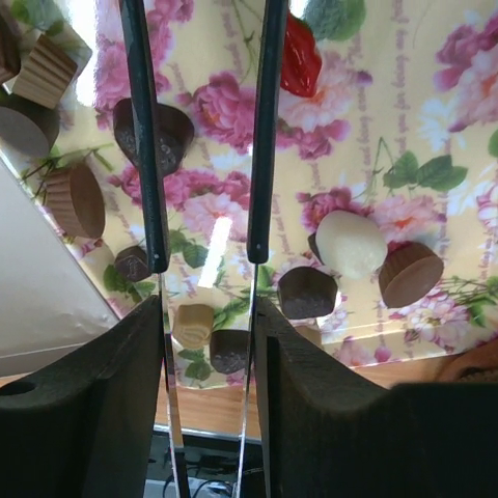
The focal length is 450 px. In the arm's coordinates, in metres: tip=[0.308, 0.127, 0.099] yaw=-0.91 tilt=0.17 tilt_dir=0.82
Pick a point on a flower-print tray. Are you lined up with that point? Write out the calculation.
Flower-print tray: at (415, 144)
Where the gripper would land: (218, 186)
Gap right in the picture ≈ 0.084 m
Gap up in the picture ≈ 0.022 m
Picture right, in the arm's axes = (cos(yaw), sin(yaw)) = (cos(-0.91), sin(-0.91)) = (0.614, -0.790)
Picture up, in the arm's axes = (-sin(yaw), cos(yaw)) = (0.790, 0.614)
Move = gap right * picture right + gap up * picture up = 0.084 * (0.614, -0.790) + 0.022 * (0.790, 0.614) = (0.069, -0.053) m
Goal = tip + move = (0.308, 0.127) + (0.069, -0.053) = (0.377, 0.074) m
Distance to move = sqrt(0.069^2 + (-0.053)^2) = 0.087 m
Lined up (within 0.02 m)? 0.087 >= 0.02, so no
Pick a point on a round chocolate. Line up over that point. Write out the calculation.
Round chocolate: at (412, 270)
Where the gripper would land: (218, 186)
Gap right in the picture ≈ 0.095 m
Gap up in the picture ≈ -0.038 m
Picture right, in the arm's axes = (cos(yaw), sin(yaw)) = (cos(-0.91), sin(-0.91)) = (0.614, -0.790)
Picture up, in the arm's axes = (-sin(yaw), cos(yaw)) = (0.790, 0.614)
Move = gap right * picture right + gap up * picture up = 0.095 * (0.614, -0.790) + (-0.038) * (0.790, 0.614) = (0.028, -0.098) m
Goal = tip + move = (0.308, 0.127) + (0.028, -0.098) = (0.336, 0.029) m
Distance to move = sqrt(0.028^2 + (-0.098)^2) = 0.102 m
Lined up before moving (within 0.02 m)? 0.102 >= 0.02, so no
